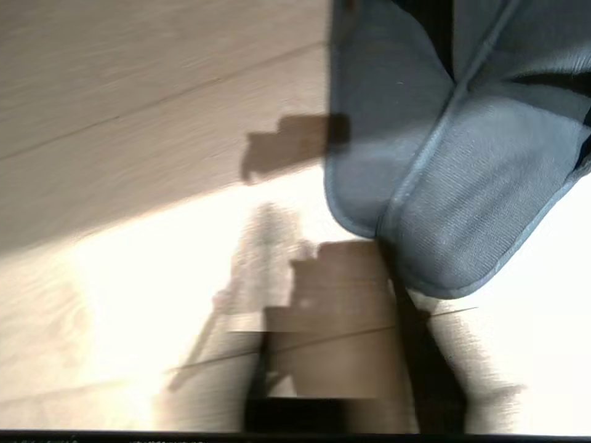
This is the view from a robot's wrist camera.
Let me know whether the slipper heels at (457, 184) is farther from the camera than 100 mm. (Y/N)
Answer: Y
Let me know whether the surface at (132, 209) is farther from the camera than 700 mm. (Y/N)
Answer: N
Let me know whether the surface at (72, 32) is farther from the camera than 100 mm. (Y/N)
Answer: Y
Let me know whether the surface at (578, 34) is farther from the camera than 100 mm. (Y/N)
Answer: Y
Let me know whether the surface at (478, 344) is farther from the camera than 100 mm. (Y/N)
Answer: Y
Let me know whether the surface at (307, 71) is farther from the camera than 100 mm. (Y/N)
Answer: Y
